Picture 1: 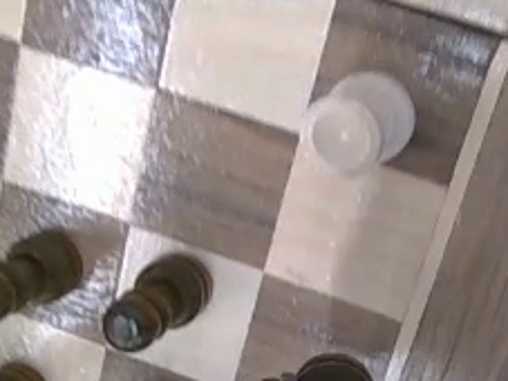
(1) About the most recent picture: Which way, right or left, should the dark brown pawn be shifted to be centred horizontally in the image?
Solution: right
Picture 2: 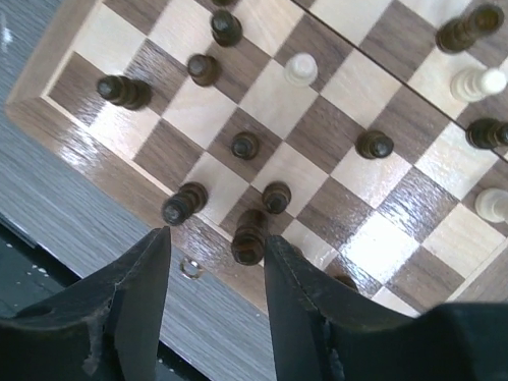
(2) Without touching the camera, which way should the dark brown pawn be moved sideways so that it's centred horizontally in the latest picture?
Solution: left
